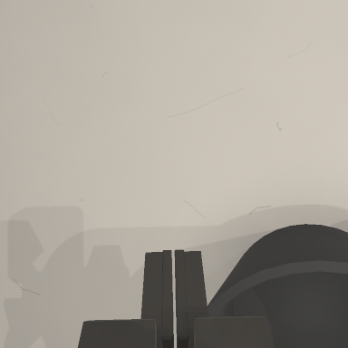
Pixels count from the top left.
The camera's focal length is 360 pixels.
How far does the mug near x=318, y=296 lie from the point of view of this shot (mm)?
Its depth is about 194 millimetres.
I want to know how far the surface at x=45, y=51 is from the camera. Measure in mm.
I'd estimate 257 millimetres.
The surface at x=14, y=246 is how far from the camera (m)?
Somewhere near 0.260 metres.
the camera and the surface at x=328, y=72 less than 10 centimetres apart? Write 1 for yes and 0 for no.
0
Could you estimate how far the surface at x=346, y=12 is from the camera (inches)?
Somewhere near 7.8 inches.
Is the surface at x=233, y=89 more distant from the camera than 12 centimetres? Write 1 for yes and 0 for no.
1
